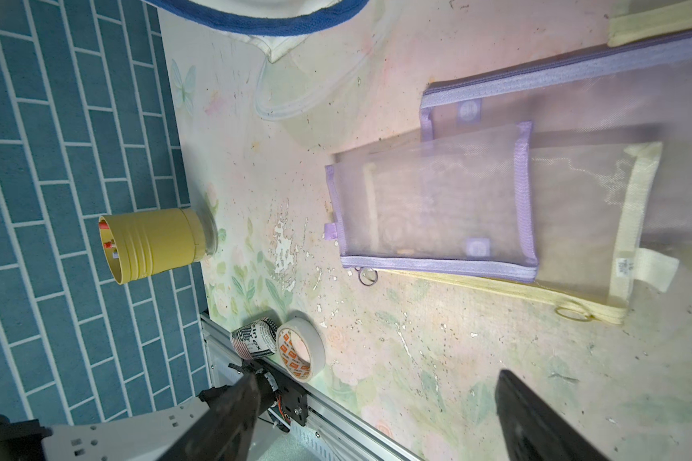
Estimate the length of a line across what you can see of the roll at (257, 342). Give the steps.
Physical size ≈ 6.2 cm
Endpoints: (250, 322), (263, 357)
Size in the image = √((263 − 250)² + (357 − 322)²) = 37 px
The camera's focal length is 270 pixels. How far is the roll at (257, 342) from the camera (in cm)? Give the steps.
Depth = focal length × physical size ÷ size in the image = 270 × 6.2 ÷ 37 = 45.2 cm
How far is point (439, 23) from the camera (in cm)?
23.6
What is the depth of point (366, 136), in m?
0.302
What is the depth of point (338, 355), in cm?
40.2
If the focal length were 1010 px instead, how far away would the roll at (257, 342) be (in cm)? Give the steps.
Depth = focal length × physical size ÷ size in the image = 1010 × 6.2 ÷ 37 = 169.2 cm
